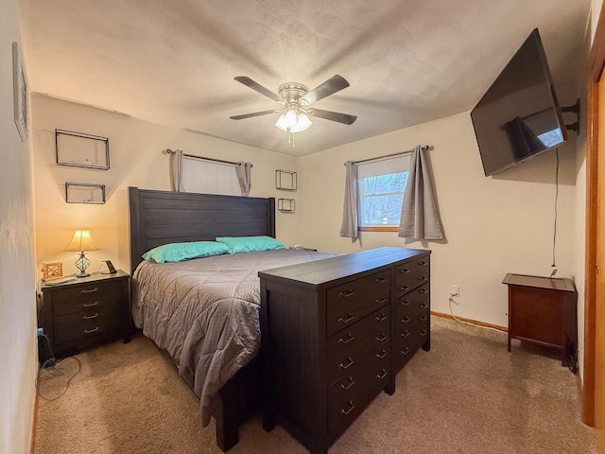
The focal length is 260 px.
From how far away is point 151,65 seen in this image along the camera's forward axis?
200 centimetres

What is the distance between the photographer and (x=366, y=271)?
4.98 ft

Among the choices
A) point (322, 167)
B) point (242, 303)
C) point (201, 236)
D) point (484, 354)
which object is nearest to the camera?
point (242, 303)

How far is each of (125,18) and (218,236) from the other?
8.07 ft

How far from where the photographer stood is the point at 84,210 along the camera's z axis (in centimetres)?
269

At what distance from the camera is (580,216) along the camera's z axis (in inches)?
77.7

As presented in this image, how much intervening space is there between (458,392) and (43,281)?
3.54 meters

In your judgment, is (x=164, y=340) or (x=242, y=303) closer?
(x=242, y=303)

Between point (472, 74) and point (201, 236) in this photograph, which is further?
point (201, 236)

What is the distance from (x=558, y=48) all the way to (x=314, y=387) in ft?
9.29

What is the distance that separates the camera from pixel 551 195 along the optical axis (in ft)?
8.18

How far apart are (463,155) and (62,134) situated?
4.28 m

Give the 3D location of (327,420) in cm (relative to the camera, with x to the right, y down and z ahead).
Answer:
(12, 96, 127)

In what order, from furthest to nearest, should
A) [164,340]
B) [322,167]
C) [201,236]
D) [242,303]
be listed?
[322,167] > [201,236] > [164,340] > [242,303]

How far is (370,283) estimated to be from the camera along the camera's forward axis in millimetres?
1571

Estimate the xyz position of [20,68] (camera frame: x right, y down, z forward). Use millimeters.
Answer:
(-1440, -808, 1310)

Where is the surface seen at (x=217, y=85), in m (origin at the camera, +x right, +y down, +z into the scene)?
(-0.76, -1.27, 2.30)

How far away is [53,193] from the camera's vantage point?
2.52 metres

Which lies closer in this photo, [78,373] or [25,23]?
[25,23]

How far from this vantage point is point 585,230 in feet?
5.45

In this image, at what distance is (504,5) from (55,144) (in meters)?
3.77

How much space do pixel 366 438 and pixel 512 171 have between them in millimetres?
2849

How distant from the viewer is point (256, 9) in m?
1.51
